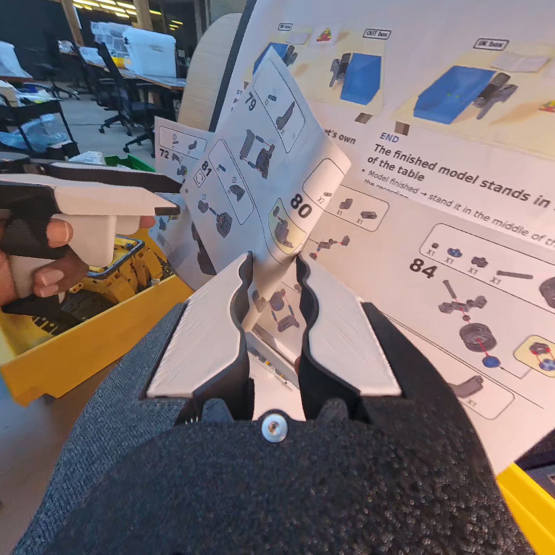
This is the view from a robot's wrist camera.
Relative to the camera, pixel <401, 292> sits at a depth of 5.3 inches.
The distance from the camera to pixel <478, 351> comes out to 4.6 inches.
Straight-line distance, pixel <52, 103> to pixel <478, 351>: 97.5 inches.
